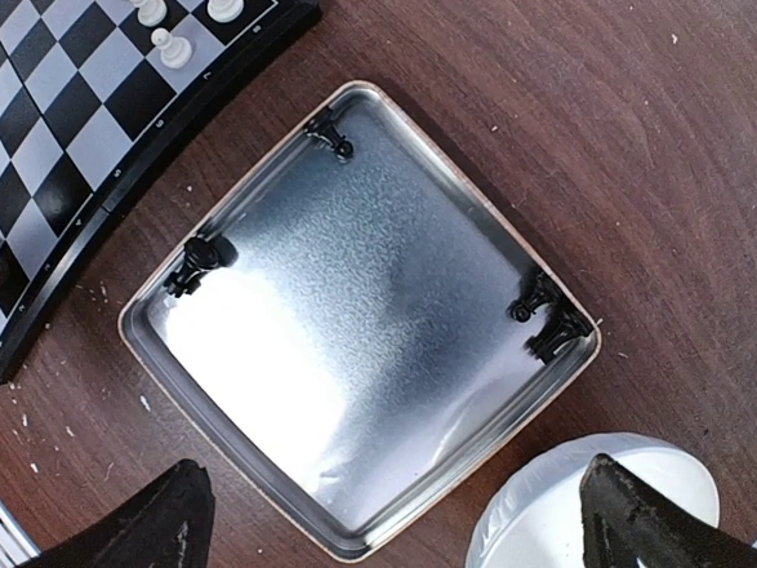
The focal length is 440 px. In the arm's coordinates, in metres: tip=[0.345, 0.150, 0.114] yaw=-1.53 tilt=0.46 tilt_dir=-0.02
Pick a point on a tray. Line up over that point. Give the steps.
Tray: pixel (353, 325)
Going straight down, the gripper lands at: (389, 385)
Error right in the picture: about -0.015 m
Error up in the picture: about 0.028 m
Picture right, in the arm's axes = (cos(yaw), sin(yaw)) = (cos(-1.53), sin(-1.53)) = (0.041, -0.999)
Picture up, in the arm's axes = (-sin(yaw), cos(yaw)) = (0.999, 0.041)
Move = error right * picture right + error up * picture up = -0.015 * (0.041, -0.999) + 0.028 * (0.999, 0.041) = (0.027, 0.016) m
Target = tip + move = (0.345, 0.150) + (0.027, 0.016) = (0.372, 0.166) m
Distance to move = sqrt(0.027^2 + 0.016^2) = 0.031 m
Lined up before moving (within 0.02 m)? 0.031 >= 0.02, so no
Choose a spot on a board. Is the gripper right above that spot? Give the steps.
Board: pixel (79, 115)
Going straight down, the gripper lands at: (389, 385)
Error right in the picture: about -0.157 m
Error up in the picture: about 0.134 m
Picture right, in the arm's axes = (cos(yaw), sin(yaw)) = (cos(-1.53), sin(-1.53)) = (0.041, -0.999)
Picture up, in the arm's axes = (-sin(yaw), cos(yaw)) = (0.999, 0.041)
Move = error right * picture right + error up * picture up = -0.157 * (0.041, -0.999) + 0.134 * (0.999, 0.041) = (0.127, 0.162) m
Target = tip + move = (0.345, 0.150) + (0.127, 0.162) = (0.472, 0.312) m
Distance to move = sqrt(0.127^2 + 0.162^2) = 0.206 m
Lined up (within 0.02 m)? 0.206 >= 0.02, so no
